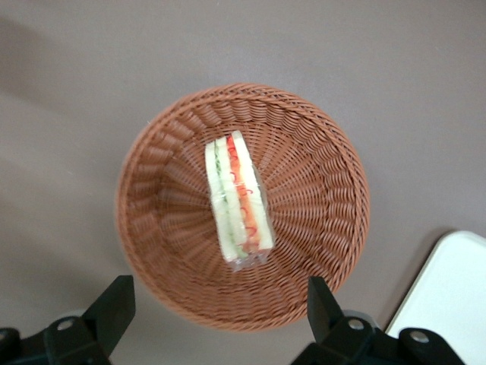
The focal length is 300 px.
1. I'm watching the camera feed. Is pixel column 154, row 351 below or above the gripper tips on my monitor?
below
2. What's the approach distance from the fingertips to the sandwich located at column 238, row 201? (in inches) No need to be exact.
5 inches
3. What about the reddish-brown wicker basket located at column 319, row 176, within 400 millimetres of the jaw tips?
yes
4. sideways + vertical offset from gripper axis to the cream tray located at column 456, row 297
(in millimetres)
right: 309 millimetres; down: 143 millimetres
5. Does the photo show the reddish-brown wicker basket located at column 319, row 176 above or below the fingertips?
above
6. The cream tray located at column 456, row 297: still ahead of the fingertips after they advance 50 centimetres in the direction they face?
no
